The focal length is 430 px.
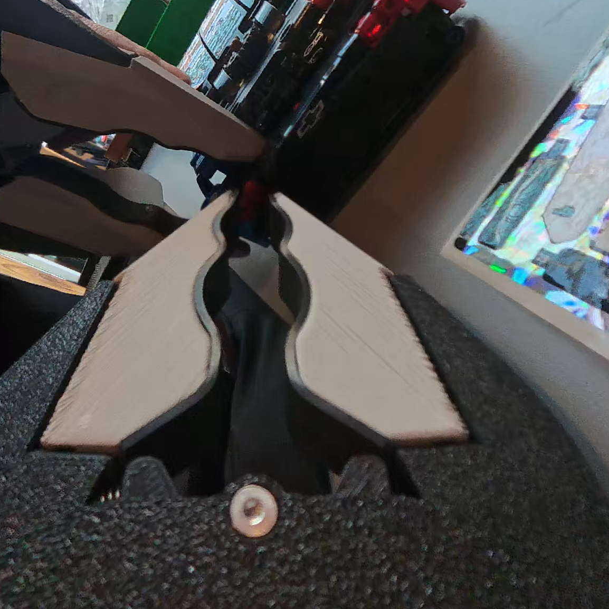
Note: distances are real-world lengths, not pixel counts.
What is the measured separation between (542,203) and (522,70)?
0.153 feet

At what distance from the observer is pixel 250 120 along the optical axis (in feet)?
0.486

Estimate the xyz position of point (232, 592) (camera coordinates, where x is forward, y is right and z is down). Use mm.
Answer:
(50, -8, 29)

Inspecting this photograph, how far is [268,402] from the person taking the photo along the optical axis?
0.155 meters

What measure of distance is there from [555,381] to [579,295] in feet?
0.055

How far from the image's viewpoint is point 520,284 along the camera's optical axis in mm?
98

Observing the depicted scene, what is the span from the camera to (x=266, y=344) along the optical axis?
172 millimetres

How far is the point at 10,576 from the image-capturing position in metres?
0.048

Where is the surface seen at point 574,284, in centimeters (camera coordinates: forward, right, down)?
(8.9, 5.1, -0.5)

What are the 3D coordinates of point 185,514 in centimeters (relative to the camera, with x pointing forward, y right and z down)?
(5.4, -1.5, 2.4)

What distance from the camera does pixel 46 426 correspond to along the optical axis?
0.212 feet

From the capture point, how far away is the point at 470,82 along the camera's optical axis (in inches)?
5.21

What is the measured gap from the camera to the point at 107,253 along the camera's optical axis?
0.163 meters

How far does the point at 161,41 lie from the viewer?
64.4 centimetres
